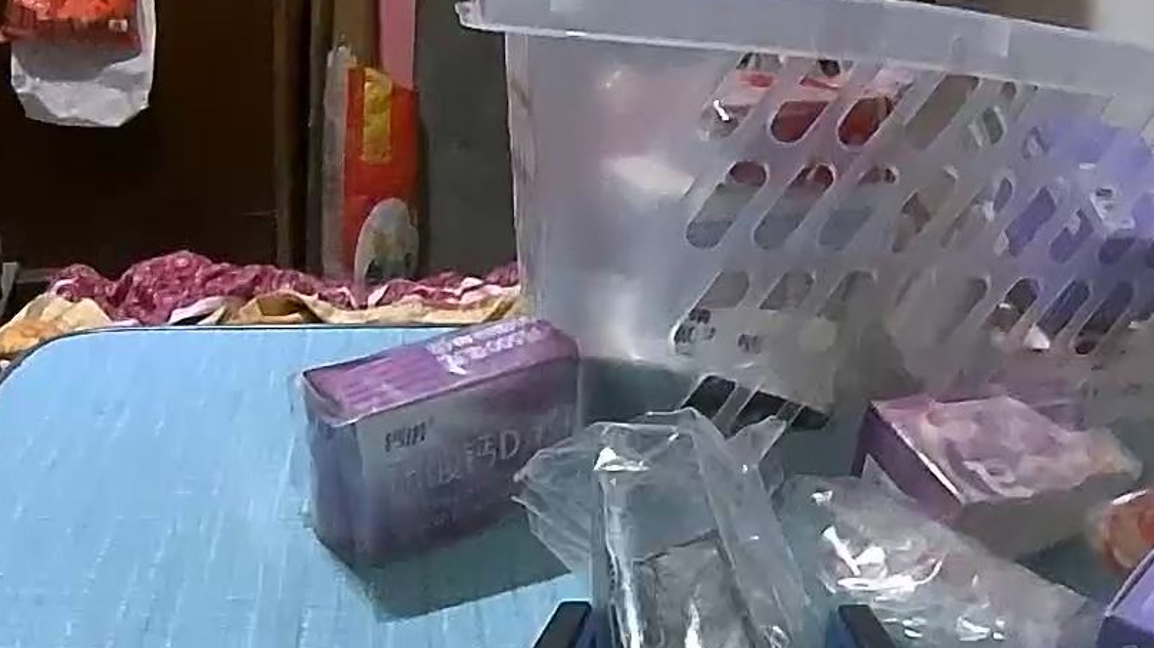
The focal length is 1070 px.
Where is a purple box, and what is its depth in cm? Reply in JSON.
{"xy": [423, 434], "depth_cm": 22.8}
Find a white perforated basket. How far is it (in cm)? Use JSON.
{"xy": [781, 189], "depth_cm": 24.6}
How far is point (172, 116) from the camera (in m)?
2.022
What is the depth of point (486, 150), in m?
2.571
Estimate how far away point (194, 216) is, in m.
2.109
